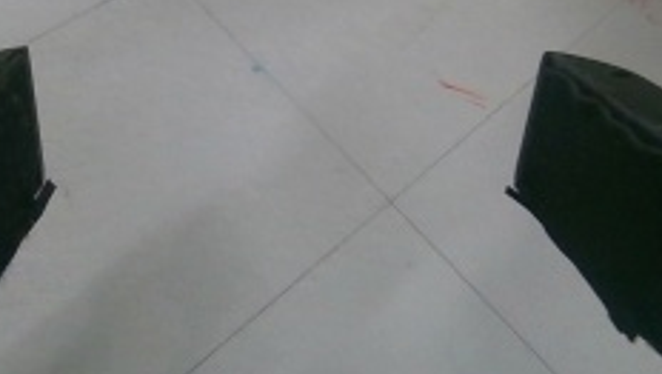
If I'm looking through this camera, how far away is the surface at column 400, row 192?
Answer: 6.3 inches.
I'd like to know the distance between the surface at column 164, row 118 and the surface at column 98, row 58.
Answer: 1.0 inches.
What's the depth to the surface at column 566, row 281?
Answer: 6.4 inches.
